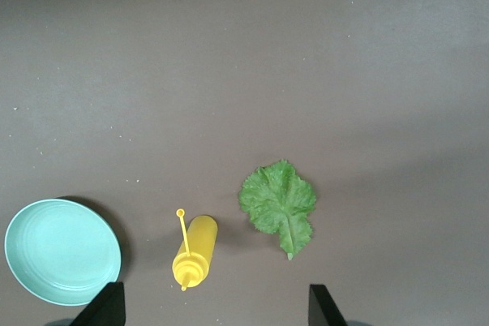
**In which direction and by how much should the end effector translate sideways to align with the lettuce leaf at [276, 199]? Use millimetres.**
From here, 73 millimetres to the right.

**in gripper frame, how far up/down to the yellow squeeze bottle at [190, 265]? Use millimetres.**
It's 76 millimetres down.

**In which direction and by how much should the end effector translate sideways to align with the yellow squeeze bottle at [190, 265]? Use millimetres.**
From here, 49 millimetres to the left.

